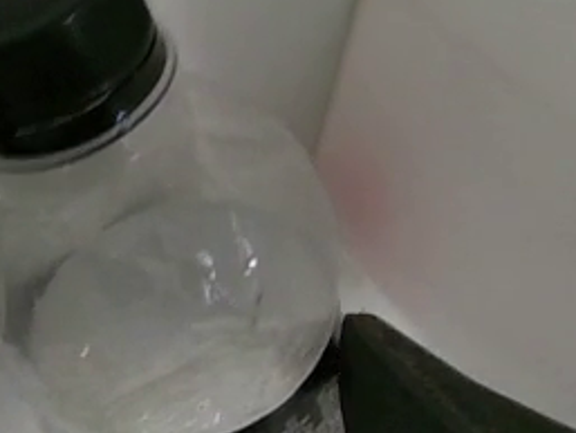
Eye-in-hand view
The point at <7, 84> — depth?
about 0.104 m

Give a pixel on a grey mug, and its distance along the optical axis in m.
grey mug not visible

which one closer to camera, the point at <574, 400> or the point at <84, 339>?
the point at <84, 339>

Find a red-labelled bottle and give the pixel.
not in view

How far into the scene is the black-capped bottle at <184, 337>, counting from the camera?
about 0.130 m

